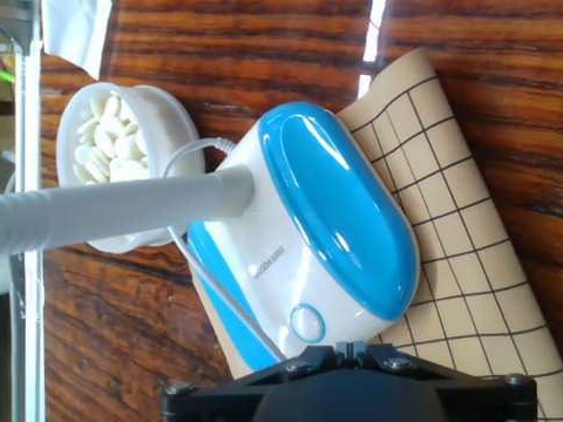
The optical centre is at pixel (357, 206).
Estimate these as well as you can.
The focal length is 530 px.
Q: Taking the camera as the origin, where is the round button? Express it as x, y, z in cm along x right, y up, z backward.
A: (-3.0, -7.6, -32.9)
